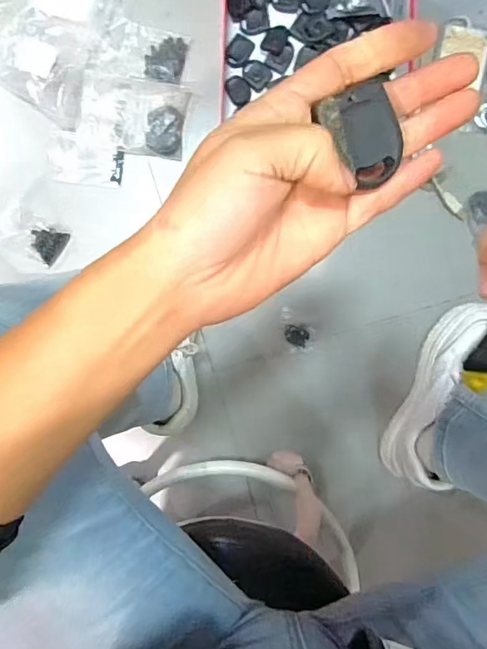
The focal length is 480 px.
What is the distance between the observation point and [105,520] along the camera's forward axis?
296 mm

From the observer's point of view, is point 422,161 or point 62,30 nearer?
point 422,161

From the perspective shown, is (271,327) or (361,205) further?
(271,327)

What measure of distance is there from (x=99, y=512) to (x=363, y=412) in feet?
1.56

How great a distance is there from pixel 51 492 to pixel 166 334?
0.14 meters

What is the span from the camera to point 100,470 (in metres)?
0.29

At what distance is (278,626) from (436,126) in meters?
0.36

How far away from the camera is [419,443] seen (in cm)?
58.5

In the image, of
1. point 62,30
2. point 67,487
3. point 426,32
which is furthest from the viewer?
point 62,30

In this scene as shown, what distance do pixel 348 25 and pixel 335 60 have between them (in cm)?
52.9

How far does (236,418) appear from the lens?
0.68 meters

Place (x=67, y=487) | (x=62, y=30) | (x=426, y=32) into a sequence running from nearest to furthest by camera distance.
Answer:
(x=426, y=32) → (x=67, y=487) → (x=62, y=30)

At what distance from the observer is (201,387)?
66.9cm

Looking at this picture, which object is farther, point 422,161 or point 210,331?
point 210,331

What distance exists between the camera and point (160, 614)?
32.4 centimetres

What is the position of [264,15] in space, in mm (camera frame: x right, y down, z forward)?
(26, -406, 624)

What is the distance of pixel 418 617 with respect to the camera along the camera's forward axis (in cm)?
35.5

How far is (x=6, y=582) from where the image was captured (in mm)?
251

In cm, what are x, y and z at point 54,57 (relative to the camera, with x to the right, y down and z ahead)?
(-24.6, -34.6, 59.9)

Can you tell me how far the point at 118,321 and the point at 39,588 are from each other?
185 millimetres

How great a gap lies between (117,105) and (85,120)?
0.05 metres

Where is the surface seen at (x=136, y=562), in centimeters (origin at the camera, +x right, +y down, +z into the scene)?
(-7.2, 15.9, 31.7)

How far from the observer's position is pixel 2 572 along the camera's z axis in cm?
24.9
